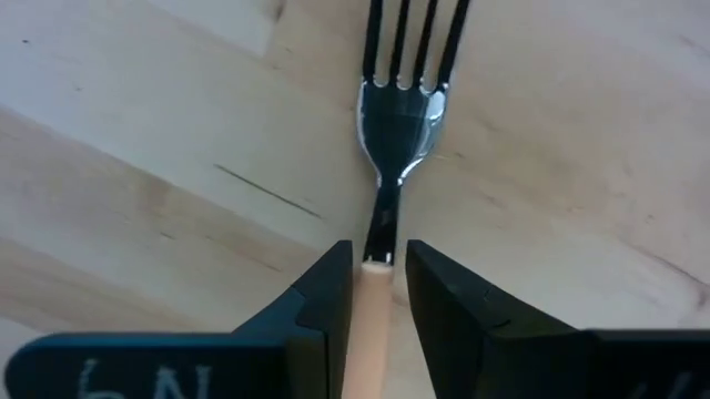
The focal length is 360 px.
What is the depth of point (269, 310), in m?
0.064
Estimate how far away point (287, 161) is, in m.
0.107
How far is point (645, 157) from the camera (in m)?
0.100
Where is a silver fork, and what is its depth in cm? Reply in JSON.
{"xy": [401, 111], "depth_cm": 9.5}
